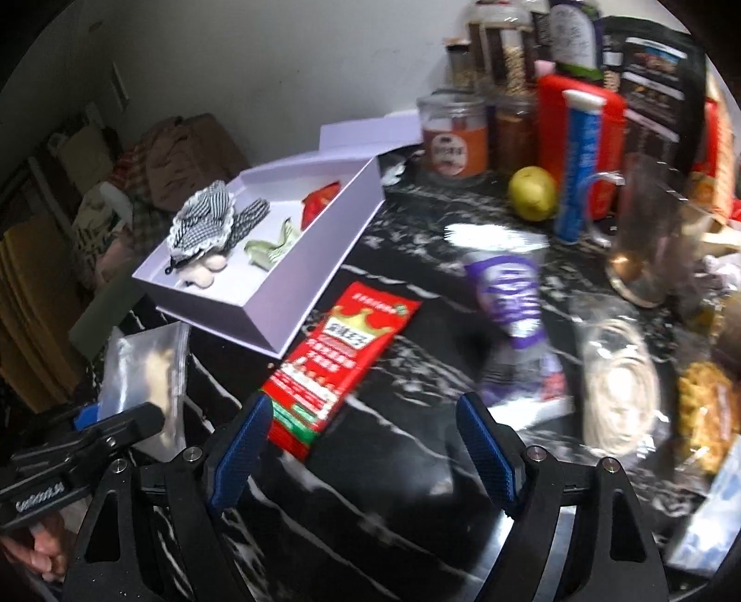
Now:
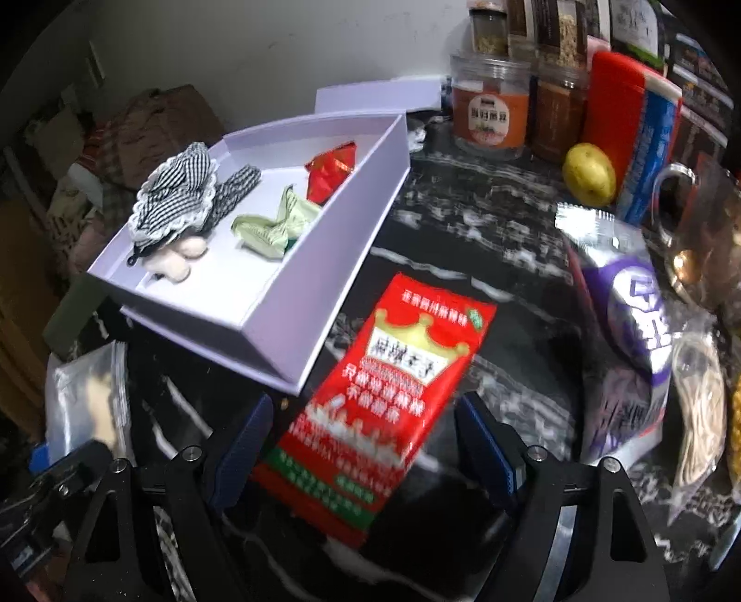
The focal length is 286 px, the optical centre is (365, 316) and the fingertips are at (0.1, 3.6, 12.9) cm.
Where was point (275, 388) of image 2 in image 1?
[265, 356]
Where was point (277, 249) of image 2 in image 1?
[276, 265]
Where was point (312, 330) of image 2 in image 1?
[292, 318]
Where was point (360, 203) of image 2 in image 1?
[333, 229]
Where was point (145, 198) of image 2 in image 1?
[179, 223]
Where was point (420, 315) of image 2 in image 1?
[363, 307]
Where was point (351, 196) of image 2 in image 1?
[325, 224]
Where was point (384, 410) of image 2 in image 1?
[329, 365]
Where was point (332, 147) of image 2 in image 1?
[321, 186]
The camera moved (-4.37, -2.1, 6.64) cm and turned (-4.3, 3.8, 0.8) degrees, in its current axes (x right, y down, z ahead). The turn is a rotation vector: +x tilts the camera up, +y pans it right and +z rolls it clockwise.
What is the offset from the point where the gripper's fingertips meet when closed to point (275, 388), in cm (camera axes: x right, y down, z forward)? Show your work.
In image 1: (265, 356)
Lens distortion: small
With the camera's turn undone = (265, 356) rotated by (4.3, -3.8, -0.8) degrees = (245, 337)
Disparity in y = 337 - 388 = -51 px
Pixels from centre = 337 - 316 = 21 px
Depth = (focal length · move down - pixels from centre · move ahead) / disparity = (286 · (-2.1) - 21 · 6.64) / (-51) = (-600.6 - 139.44) / (-51) = -740.04 / (-51) = 14.5 cm
Right of the camera ≈ -4.8 cm
Down from the camera ≈ 3.9 cm
Offset = (right, down, depth) - fingertips = (-4.8, 3.9, 14.5) - (0.1, 3.6, 12.9) = (-4.9, 0.3, 1.6) cm
Would closing now pinch that exact spot? maybe
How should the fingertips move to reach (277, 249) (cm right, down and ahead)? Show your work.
In image 1: (276, 265)
Lens distortion: too large to triangulate
Depth by eye ≈ 18.2 cm
Right of the camera ≈ -5.9 cm
Down from the camera ≈ -4.5 cm
Offset = (right, down, depth) - fingertips = (-5.9, -4.5, 18.2) - (0.1, 3.6, 12.9) = (-6.0, -8.1, 5.3) cm
Would closing now pinch that exact spot? no
